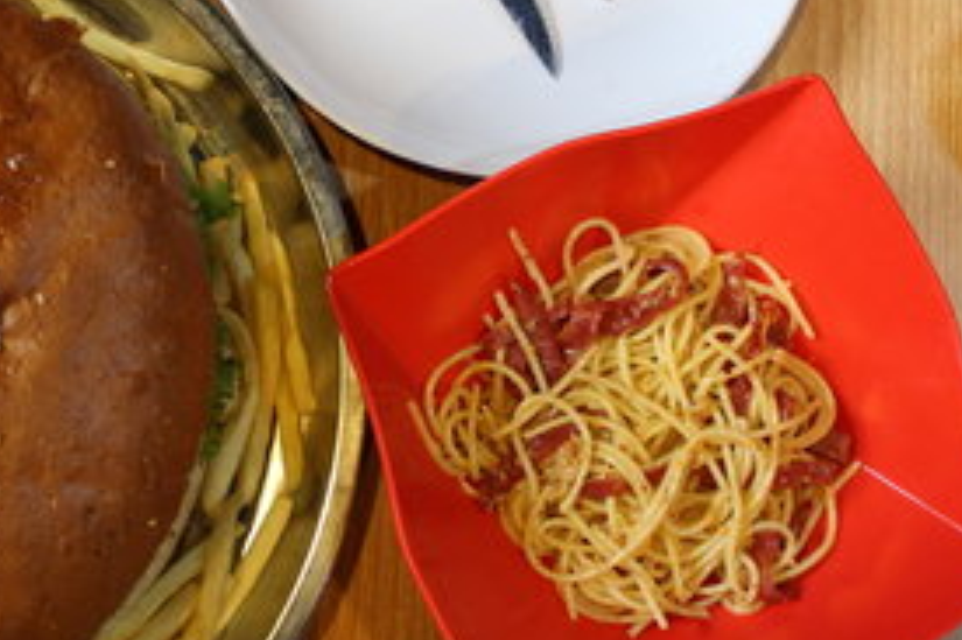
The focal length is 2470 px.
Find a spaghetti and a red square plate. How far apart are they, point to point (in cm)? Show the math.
Spaghetti: pixel (645, 428), depth ≈ 91.0 cm
Red square plate: pixel (858, 344), depth ≈ 90.6 cm
Gap across the image ≈ 8.4 cm
Depth gap = 91.0 − 90.6 = 0.4 cm
Straight-line distance = √(gap across the image² + depth gap²) = √(8.4² + 0.4²) = 8.4 cm
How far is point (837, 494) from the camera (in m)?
0.916
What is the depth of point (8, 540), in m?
0.824
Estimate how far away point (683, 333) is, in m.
0.914
